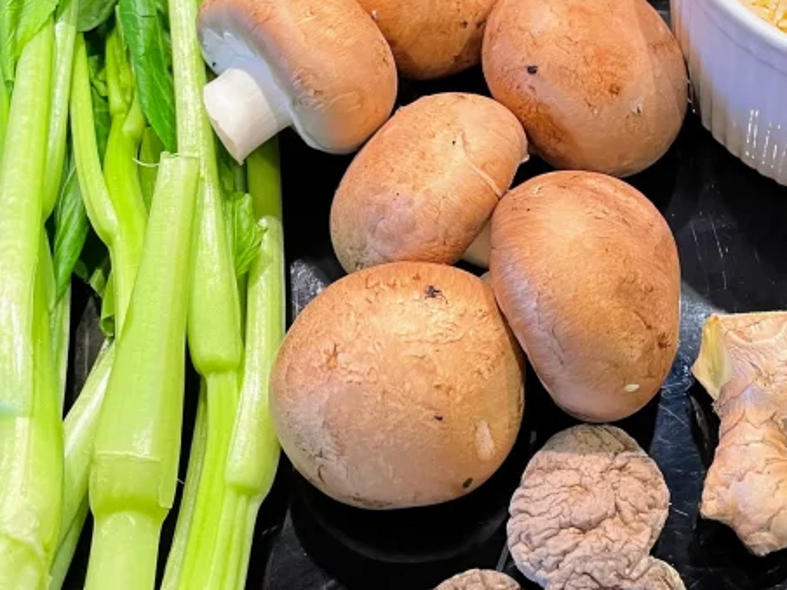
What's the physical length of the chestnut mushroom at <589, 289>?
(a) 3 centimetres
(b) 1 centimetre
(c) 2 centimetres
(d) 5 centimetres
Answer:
d
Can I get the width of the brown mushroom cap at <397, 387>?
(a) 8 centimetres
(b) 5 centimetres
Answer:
b
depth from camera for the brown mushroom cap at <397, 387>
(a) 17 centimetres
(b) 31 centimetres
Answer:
b
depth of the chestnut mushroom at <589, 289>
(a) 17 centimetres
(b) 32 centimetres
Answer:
b
